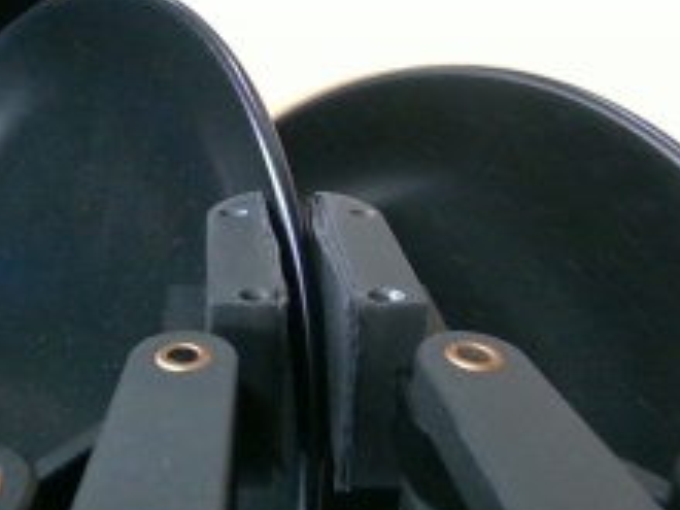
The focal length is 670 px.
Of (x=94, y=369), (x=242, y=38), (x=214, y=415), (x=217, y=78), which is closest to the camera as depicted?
(x=214, y=415)

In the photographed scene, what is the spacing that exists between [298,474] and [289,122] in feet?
0.416

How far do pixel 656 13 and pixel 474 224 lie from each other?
73mm

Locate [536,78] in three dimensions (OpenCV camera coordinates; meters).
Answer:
(0.040, -0.037, 0.146)

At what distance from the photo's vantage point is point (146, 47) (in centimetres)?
17.0

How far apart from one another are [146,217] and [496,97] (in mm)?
91

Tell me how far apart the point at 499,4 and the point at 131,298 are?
144 mm

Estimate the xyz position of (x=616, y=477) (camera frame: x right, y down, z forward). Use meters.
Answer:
(0.022, 0.018, 0.059)

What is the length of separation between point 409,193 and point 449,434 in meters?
0.116

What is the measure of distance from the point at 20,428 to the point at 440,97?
0.491 feet

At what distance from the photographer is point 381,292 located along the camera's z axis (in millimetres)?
81

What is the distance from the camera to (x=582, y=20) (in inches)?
7.57

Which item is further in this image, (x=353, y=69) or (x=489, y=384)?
(x=353, y=69)

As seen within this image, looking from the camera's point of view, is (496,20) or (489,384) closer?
(489,384)

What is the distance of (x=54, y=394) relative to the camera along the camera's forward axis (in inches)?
7.29

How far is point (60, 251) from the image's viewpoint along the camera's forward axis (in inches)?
7.66

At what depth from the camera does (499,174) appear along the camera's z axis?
0.159 metres

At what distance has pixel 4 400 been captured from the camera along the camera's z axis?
195 mm

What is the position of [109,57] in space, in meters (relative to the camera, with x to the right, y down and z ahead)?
(-0.066, -0.056, 0.181)

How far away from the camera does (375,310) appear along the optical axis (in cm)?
7.8

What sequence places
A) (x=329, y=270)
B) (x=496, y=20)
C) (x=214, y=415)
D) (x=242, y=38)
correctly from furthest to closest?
(x=242, y=38)
(x=496, y=20)
(x=329, y=270)
(x=214, y=415)

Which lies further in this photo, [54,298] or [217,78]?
[54,298]

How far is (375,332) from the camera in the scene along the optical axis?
3.11 inches
